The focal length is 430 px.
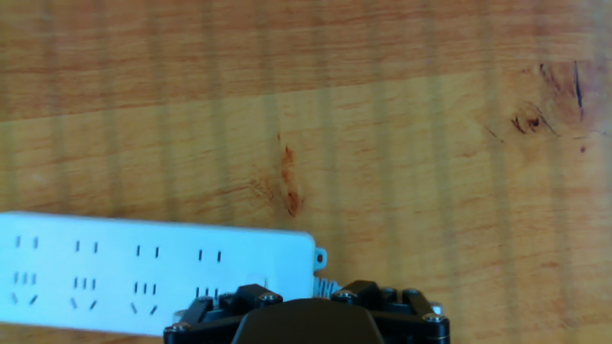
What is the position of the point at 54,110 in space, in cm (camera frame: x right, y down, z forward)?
(-19.2, -5.1, 32.4)

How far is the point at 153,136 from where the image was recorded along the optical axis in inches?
12.67

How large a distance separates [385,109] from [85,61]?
226 millimetres

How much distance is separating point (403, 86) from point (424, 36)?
0.128 feet

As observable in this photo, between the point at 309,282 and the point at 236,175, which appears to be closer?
the point at 309,282

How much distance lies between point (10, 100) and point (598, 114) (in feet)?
1.422

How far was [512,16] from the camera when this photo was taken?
0.313 meters

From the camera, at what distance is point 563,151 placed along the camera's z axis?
1.021ft

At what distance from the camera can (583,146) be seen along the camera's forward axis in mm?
311

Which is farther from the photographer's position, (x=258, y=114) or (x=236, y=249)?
(x=258, y=114)

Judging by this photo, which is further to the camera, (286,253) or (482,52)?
(482,52)

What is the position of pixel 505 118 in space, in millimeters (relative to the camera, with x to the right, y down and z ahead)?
(141, -43, 313)

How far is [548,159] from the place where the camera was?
31.2 centimetres

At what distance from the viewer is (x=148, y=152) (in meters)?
0.322

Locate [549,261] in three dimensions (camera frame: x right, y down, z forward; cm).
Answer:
(17.2, 6.0, 31.1)

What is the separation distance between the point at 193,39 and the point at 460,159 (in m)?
0.215

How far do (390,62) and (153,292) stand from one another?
23.2cm

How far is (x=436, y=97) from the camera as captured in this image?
31.4cm

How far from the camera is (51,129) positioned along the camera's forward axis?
32.4 cm

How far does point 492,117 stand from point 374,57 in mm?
96

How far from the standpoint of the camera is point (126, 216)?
32.3cm
